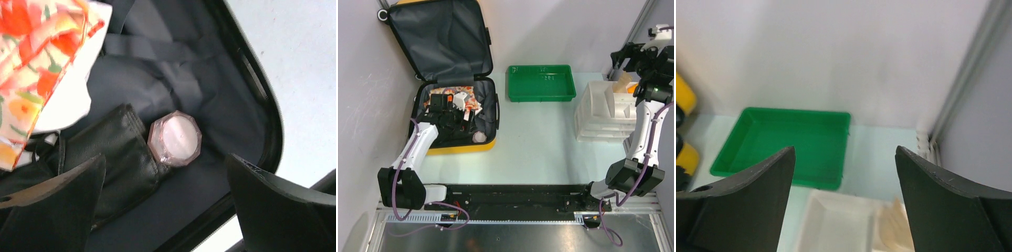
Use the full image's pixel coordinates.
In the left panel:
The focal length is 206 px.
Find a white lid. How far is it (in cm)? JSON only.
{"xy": [175, 137], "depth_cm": 25.0}
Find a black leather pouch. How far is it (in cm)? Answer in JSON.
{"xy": [115, 168], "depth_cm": 25.2}
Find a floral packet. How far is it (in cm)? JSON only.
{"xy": [42, 63], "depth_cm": 17.0}
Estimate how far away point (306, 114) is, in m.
0.351
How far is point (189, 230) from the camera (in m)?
0.197
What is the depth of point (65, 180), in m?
0.091
